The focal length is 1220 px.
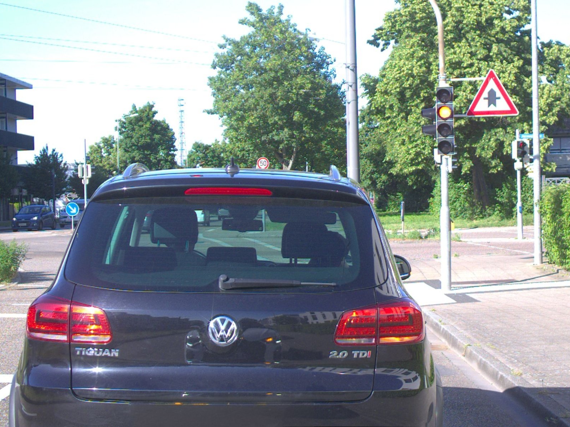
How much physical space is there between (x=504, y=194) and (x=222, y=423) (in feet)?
163

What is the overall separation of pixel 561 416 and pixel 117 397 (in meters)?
4.24

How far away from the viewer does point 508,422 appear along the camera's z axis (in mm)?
8568

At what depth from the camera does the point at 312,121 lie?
7005cm

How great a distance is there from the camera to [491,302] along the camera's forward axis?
1718 cm

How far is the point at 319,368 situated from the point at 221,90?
65.7 meters

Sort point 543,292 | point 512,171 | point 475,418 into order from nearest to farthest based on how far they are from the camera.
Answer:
point 475,418 → point 543,292 → point 512,171

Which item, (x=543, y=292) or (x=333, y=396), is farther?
(x=543, y=292)

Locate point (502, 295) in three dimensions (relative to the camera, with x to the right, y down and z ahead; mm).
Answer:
(3283, 1236, 18407)

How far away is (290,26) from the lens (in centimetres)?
6540

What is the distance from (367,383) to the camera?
4.75 meters

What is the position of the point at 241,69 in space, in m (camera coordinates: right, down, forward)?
(-2.48, -8.11, 69.41)

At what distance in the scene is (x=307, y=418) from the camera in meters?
4.60

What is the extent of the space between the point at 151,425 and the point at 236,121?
64.0 metres

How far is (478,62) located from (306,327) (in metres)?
45.0

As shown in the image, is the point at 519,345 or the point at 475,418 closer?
the point at 475,418

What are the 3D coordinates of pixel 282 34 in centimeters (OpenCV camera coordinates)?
(-13, -970, 6640)

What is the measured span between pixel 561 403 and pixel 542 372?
1.47 meters

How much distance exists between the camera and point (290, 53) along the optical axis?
227 ft

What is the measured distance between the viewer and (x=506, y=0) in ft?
163

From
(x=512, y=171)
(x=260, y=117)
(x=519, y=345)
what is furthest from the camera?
(x=260, y=117)

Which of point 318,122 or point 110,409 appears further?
point 318,122

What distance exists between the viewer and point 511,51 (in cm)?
4920
